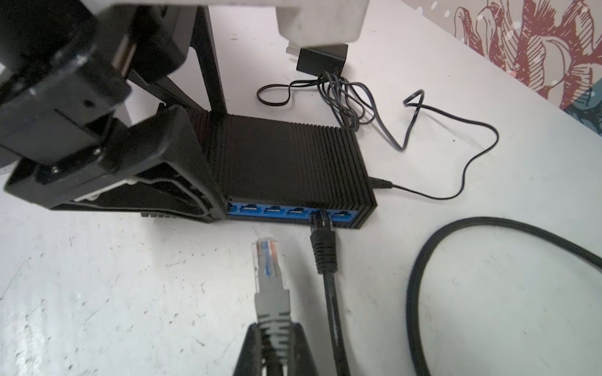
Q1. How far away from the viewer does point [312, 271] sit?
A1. 0.161 metres.

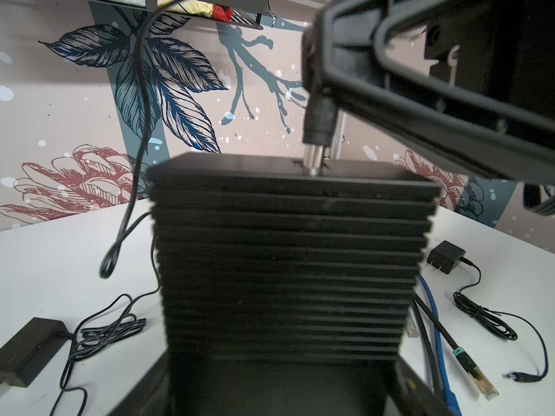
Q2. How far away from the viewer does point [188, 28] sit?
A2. 0.492 metres.

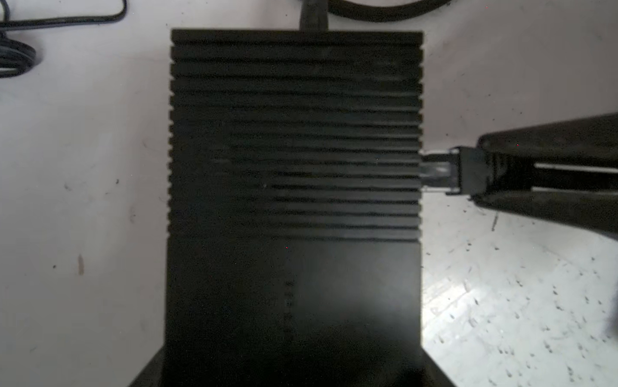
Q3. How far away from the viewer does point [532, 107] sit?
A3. 0.150 metres.

